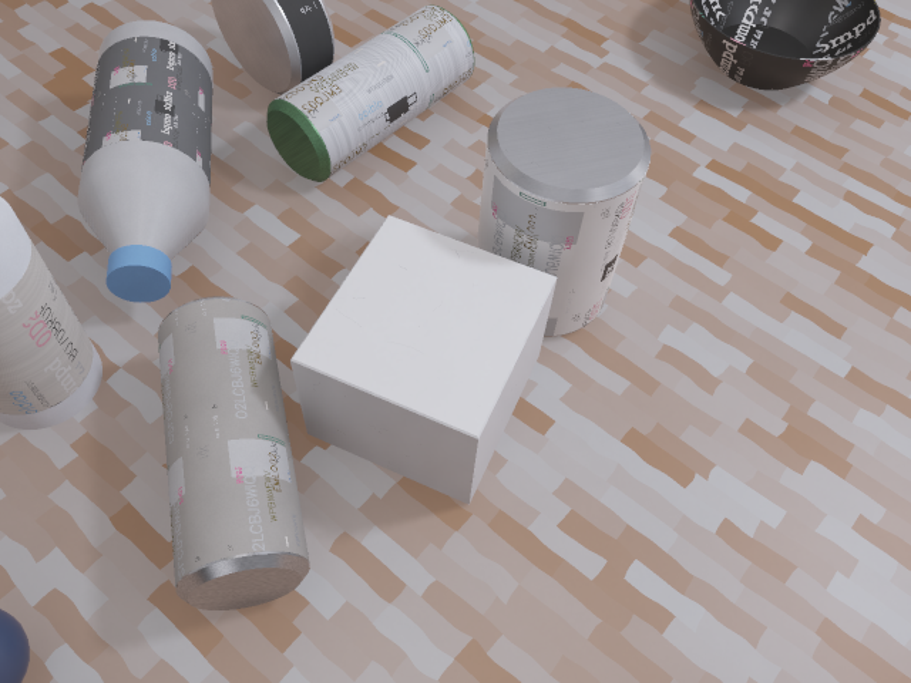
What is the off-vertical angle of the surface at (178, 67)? Around 51 deg.
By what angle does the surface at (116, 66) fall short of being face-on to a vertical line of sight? Around 23 deg.
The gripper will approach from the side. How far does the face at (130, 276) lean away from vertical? Around 0 deg.
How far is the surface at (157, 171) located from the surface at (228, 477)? Around 6.8 inches.
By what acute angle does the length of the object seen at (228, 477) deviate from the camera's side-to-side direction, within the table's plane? Around 76 deg.
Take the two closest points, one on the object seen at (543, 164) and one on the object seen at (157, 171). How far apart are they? Around 5.7 inches.
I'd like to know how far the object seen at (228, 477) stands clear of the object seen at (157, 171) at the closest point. Around 1.0 inches.
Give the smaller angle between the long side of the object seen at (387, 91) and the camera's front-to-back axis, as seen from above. Around 38 deg.
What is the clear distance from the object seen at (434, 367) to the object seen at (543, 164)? Around 0.3 inches.
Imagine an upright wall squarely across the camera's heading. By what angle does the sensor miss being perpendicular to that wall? Around 34 deg.
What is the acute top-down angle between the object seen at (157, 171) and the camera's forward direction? Around 12 deg.
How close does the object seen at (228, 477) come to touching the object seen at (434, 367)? Around 0.3 inches.
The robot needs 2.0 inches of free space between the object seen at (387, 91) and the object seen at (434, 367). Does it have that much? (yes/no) Yes.
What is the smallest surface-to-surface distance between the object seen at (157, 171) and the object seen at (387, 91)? Around 1.2 inches.
